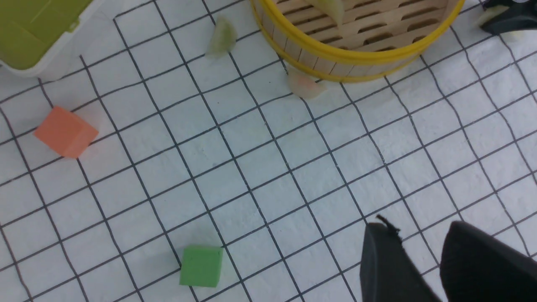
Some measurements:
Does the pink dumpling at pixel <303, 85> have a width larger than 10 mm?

Yes

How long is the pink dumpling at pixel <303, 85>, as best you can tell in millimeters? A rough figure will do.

It comes to about 41 mm.

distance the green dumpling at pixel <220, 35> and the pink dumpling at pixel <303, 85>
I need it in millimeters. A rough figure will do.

roughly 108 mm

